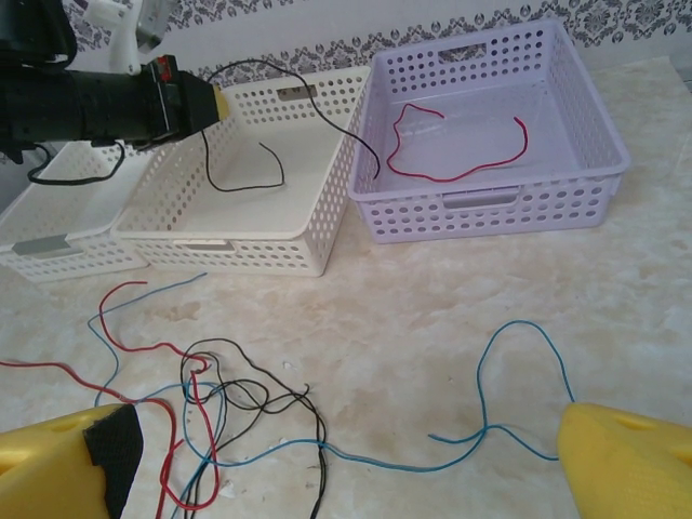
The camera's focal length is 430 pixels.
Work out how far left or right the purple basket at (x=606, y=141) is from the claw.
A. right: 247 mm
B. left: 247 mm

A. right: 247 mm

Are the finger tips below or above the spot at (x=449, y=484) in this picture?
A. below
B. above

B. above

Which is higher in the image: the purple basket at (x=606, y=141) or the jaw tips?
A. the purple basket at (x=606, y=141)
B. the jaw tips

A. the purple basket at (x=606, y=141)

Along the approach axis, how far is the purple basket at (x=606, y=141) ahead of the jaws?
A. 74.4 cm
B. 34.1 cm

B. 34.1 cm

